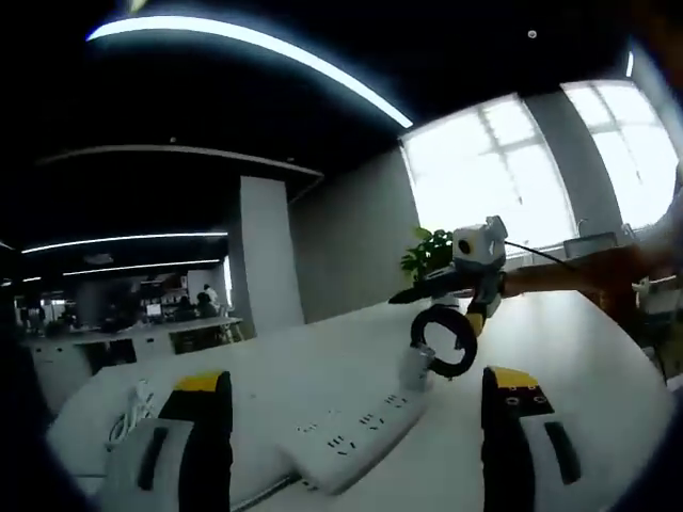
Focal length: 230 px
What's the range from the camera to the white charger @ (414, 368)? I need it in inches.
9.6 in
For the spot at pixel (363, 82) and the white power strip @ (353, 432), how much farther from the camera is the first? I need it in inches.
48.8 in
Could you work out the distance between the spot at pixel (473, 345) and the potted plant @ (427, 253)? I need it in inches.
31.5 in
